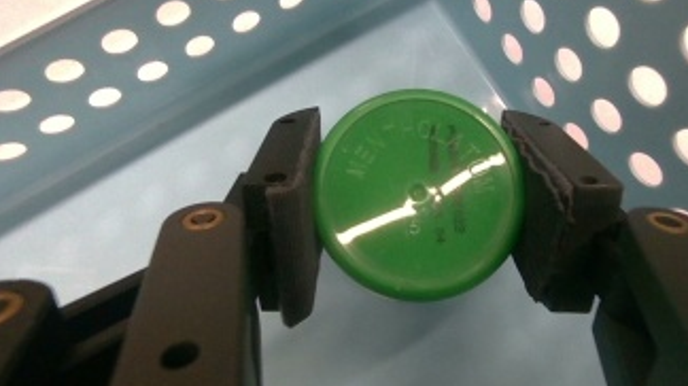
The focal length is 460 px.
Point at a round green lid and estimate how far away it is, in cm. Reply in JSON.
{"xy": [419, 185], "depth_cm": 7.8}
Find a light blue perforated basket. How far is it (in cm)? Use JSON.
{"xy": [650, 39], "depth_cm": 8.5}
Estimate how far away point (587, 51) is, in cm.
10.2
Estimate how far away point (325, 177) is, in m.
0.078
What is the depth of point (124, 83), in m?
0.127
